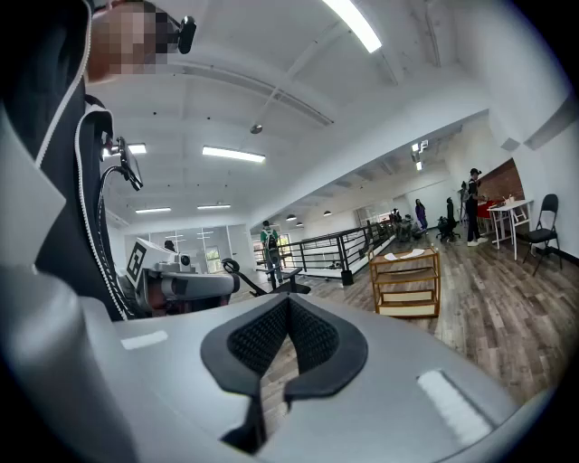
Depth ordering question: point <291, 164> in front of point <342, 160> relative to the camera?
no
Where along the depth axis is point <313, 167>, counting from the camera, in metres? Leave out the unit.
3.25
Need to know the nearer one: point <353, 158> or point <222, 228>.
point <353, 158>
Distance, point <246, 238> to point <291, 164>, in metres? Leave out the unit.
3.84
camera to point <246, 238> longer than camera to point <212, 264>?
yes
